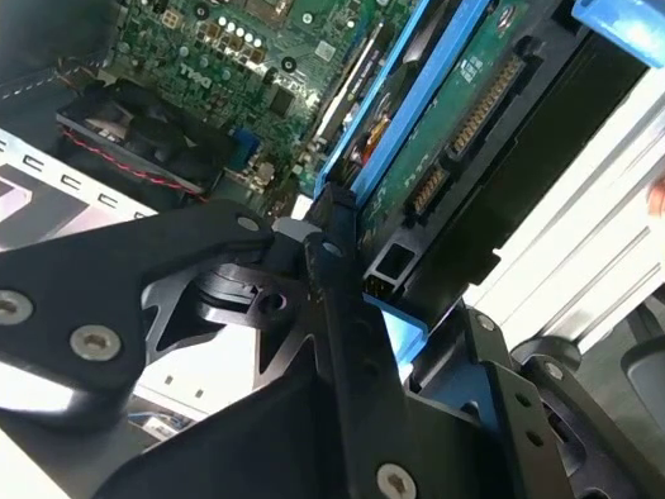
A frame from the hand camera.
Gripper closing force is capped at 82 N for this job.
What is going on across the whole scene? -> A black mechanical gripper with visible screws reaches into what looks like an open computer case. Inside are a green circuit board, a fan with red wiring beside it, and a drive-like part with bright blue pieces around it.
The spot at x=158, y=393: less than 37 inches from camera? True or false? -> true
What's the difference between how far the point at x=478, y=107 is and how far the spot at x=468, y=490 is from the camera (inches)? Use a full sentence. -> The additional distance from the camera to the point at x=478, y=107, beyond the spot at x=468, y=490, is 1.1 inches.
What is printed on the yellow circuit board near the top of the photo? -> The circuit board near the top is green, not yellow.
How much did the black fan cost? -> The photo can't tell me what the fan cost.
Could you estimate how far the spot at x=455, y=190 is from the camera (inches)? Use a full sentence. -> From where the picture was taken, the spot at x=455, y=190 is about 4.2 inches away.
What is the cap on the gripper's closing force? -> The closing force is capped at 82 N.
